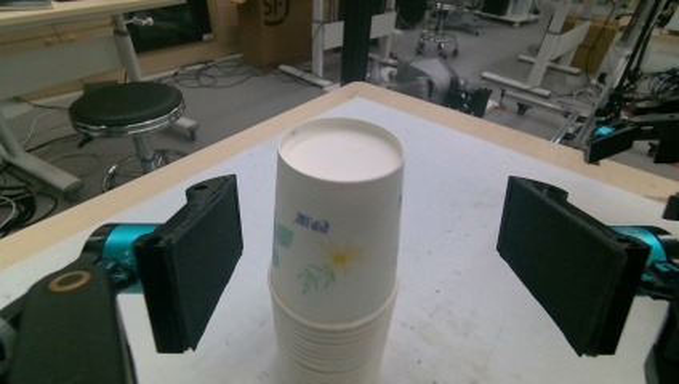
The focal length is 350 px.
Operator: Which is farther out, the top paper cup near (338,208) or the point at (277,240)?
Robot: The point at (277,240) lies farther out.
